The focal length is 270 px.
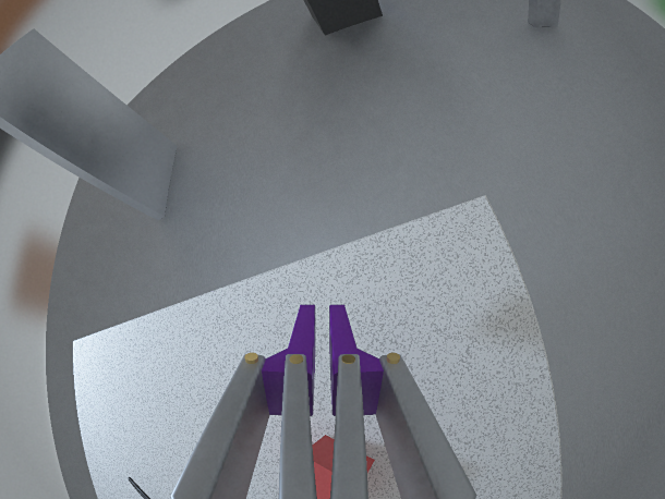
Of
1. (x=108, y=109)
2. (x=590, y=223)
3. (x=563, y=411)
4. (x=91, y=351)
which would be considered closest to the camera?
(x=91, y=351)

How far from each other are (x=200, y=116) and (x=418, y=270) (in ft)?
6.910

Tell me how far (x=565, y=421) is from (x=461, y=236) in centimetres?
86.0

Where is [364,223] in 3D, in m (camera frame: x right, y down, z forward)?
(0.111, -0.088, 0.913)

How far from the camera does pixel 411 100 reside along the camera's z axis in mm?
1030

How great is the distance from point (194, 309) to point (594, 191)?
3.959 ft

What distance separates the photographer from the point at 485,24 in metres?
1.072

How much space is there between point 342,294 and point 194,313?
0.495 ft

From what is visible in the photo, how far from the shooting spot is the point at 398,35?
1.250 metres

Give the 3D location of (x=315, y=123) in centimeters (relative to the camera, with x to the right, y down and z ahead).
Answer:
(-7.9, -59.8, 117.2)

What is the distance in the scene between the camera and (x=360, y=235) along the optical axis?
2.965 ft

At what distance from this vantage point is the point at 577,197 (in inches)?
25.86

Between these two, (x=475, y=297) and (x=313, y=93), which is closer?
(x=475, y=297)

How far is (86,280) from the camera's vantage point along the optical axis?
1.678 metres

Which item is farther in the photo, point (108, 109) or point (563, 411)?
point (108, 109)

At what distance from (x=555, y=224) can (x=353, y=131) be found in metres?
0.875

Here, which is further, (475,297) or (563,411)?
(563,411)

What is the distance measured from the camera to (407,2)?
1404mm

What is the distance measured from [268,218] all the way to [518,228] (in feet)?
3.062

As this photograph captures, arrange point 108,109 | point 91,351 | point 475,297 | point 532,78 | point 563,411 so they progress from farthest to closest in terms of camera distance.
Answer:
point 108,109, point 532,78, point 563,411, point 91,351, point 475,297

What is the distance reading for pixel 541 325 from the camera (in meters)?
0.603

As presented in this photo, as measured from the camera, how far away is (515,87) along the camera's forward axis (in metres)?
0.873

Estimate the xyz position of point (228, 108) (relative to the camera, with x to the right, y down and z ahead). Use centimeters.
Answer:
(-70.1, -96.0, 154.3)
